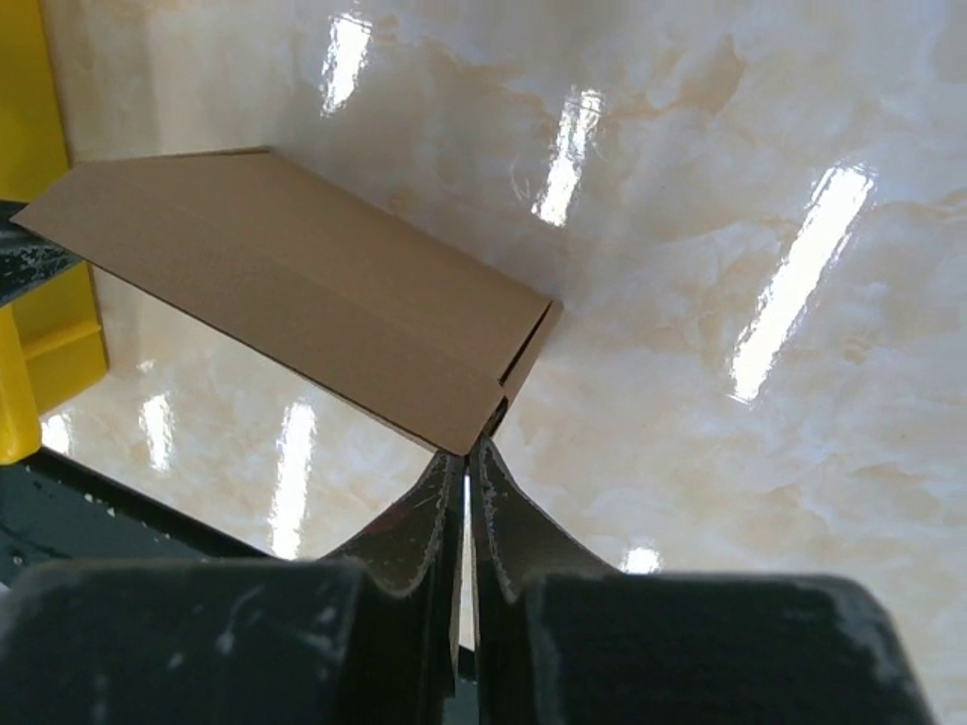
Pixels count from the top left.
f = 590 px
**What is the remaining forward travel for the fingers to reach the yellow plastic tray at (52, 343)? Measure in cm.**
9.3 cm

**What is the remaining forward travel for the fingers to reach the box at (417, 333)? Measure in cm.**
2.2 cm

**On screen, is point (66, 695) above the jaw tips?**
No

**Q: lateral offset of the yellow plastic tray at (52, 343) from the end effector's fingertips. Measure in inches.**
7.3 in left

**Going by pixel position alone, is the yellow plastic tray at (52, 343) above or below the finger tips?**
Above

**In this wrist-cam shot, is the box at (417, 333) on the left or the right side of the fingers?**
Left

